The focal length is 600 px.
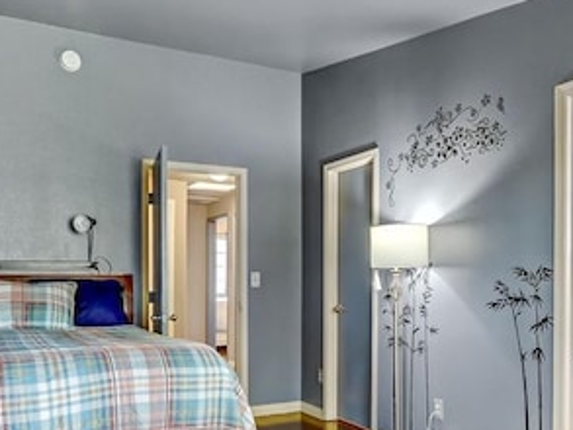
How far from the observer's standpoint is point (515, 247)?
318 cm

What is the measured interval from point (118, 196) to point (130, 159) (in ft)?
0.92

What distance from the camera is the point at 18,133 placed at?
13.2ft

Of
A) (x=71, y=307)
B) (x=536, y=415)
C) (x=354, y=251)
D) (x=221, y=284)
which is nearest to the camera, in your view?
(x=536, y=415)

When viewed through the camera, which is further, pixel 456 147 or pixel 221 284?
pixel 221 284

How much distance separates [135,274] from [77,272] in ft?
1.29

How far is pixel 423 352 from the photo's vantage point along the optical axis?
3.72 meters

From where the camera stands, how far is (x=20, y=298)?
3366mm

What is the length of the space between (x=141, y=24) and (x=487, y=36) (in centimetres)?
213

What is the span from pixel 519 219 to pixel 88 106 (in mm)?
2887

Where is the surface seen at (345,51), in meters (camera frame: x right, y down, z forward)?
(0.42, -1.14, 4.43)

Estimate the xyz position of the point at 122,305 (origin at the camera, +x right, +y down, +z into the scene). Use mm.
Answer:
(-1025, 578, 3769)

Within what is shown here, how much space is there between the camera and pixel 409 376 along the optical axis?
3820 mm

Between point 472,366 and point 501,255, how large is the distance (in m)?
0.66

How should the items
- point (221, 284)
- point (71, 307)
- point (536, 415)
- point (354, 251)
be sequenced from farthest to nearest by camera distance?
point (221, 284)
point (354, 251)
point (71, 307)
point (536, 415)

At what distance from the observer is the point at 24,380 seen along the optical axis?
7.00ft

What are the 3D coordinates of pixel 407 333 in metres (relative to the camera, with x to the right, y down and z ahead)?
(0.79, 0.78, 3.87)

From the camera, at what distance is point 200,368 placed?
2.43m

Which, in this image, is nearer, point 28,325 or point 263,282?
point 28,325

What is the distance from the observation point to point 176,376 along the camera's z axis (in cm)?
237

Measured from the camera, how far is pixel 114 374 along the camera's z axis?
227 cm

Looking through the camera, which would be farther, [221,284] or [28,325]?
[221,284]

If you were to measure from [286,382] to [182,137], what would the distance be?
2.10 metres
